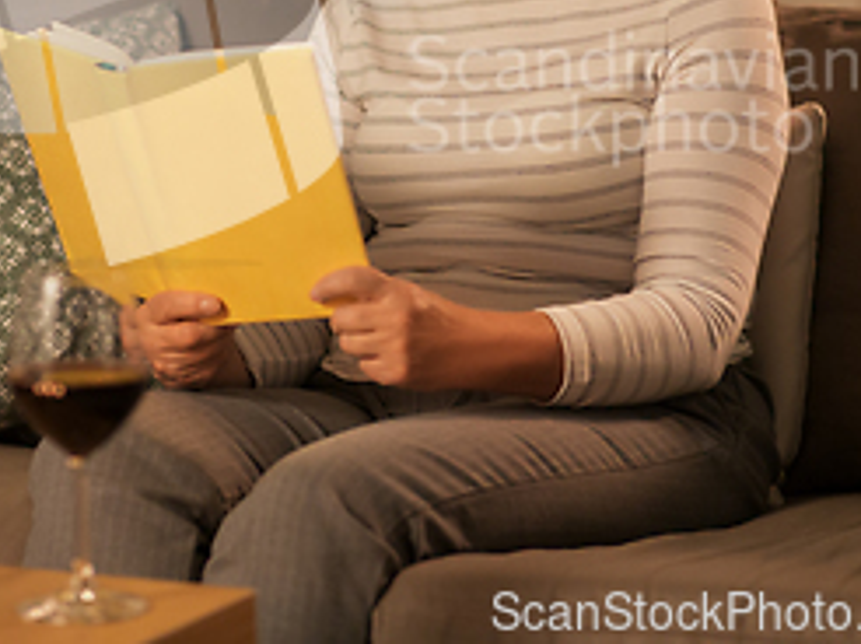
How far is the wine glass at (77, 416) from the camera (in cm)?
443.5
